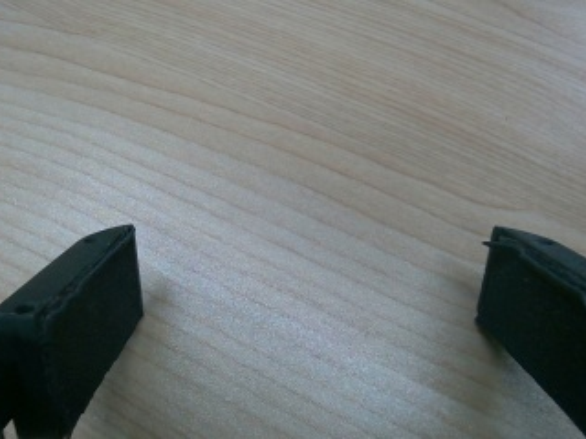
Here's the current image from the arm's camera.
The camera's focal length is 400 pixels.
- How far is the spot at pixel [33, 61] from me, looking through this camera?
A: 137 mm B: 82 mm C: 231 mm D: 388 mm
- A
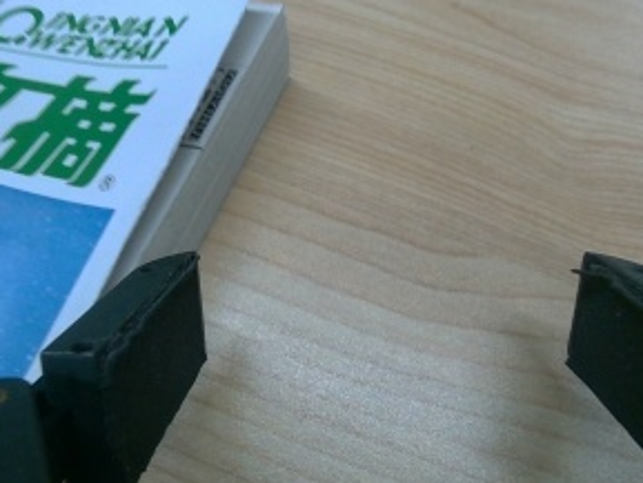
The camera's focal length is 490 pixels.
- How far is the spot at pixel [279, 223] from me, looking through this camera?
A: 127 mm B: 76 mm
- A
